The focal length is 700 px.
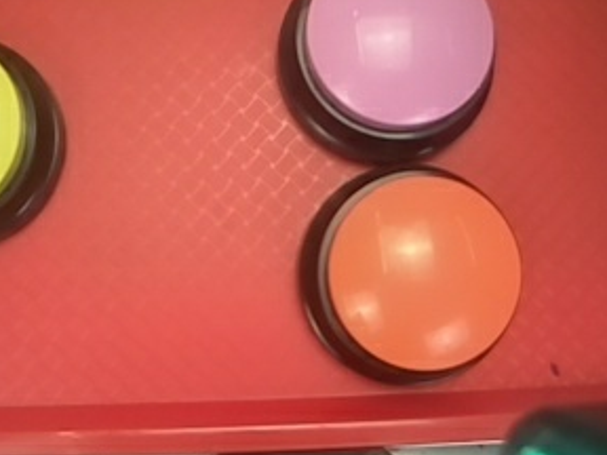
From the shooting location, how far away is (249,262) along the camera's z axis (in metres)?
0.287

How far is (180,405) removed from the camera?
27.6 cm

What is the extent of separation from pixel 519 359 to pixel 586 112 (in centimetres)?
11.0

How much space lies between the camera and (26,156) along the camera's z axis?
0.258 metres

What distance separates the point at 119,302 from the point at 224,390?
5.6 centimetres

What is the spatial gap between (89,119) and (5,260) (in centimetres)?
6.8

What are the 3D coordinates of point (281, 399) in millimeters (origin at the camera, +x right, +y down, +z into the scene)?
(-9, 70, 282)

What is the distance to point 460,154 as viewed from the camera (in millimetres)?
300

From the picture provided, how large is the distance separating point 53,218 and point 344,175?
0.122m

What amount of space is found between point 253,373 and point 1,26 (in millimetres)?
180

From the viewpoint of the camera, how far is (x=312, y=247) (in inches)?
10.59

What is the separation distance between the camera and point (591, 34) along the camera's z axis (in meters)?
0.314

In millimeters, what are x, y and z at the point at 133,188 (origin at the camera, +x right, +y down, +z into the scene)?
(-70, -16, 284)

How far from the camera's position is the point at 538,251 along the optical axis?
0.981 ft

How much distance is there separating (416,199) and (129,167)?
4.59 inches

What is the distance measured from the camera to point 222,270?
0.934 feet

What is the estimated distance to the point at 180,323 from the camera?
0.920 ft

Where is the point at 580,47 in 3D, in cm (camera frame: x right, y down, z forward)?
(12.1, -7.9, 31.2)
